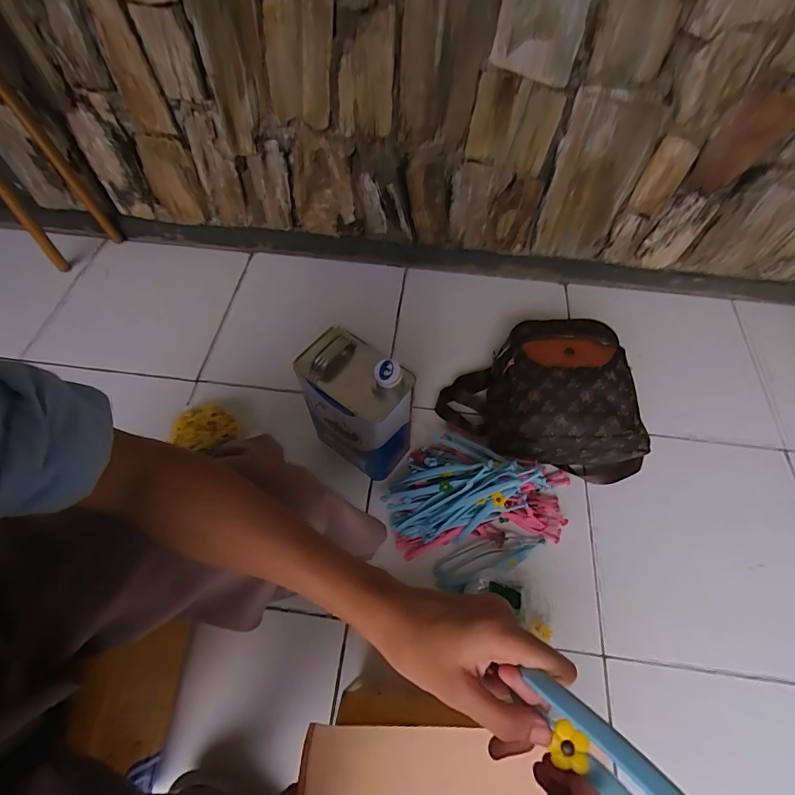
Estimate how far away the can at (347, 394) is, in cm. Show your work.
Opposite edges: (294, 359), (409, 448)
Real size ≈ 24.7 cm
Size in the image = √((409 - 294)² + (448 - 359)²) = 145 px
Focal length ≈ 420 px
Distance = focal length × real size / size in the image = 420 × 24.7 / 145 = 71.5 cm
